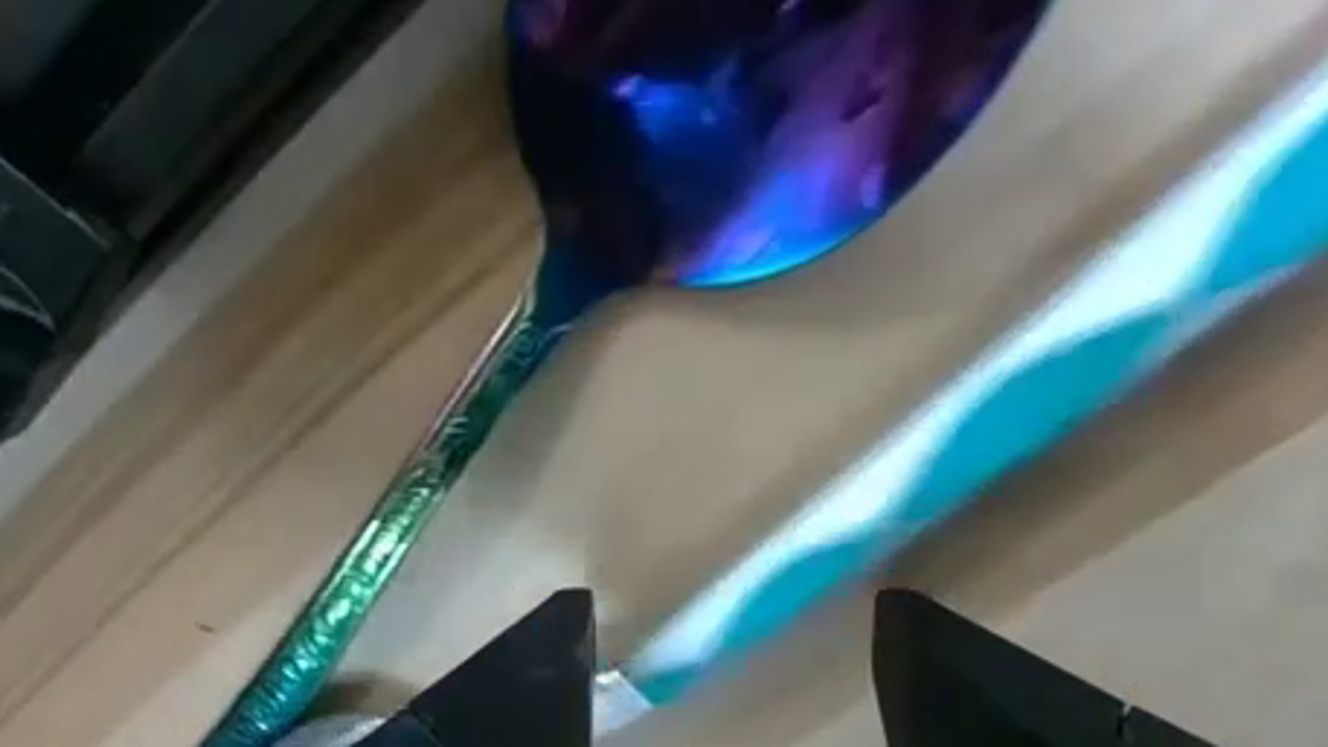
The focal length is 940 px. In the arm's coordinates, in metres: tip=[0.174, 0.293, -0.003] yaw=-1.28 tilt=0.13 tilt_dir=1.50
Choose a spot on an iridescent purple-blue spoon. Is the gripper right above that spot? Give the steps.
Iridescent purple-blue spoon: at (771, 85)
Where the gripper would land: (746, 633)
Gap right in the picture ≈ 0.002 m
Gap up in the picture ≈ 0.059 m
Picture right, in the arm's axes = (cos(yaw), sin(yaw)) = (cos(-1.28), sin(-1.28)) = (0.287, -0.958)
Picture up, in the arm's axes = (-sin(yaw), cos(yaw)) = (0.958, 0.287)
Move = gap right * picture right + gap up * picture up = 0.002 * (0.287, -0.958) + 0.059 * (0.958, 0.287) = (0.057, 0.015) m
Target = tip + move = (0.174, 0.293) + (0.057, 0.015) = (0.231, 0.308) m
Distance to move = sqrt(0.057^2 + 0.015^2) = 0.059 m
Lined up (within 0.02 m)? 0.059 >= 0.02, so no
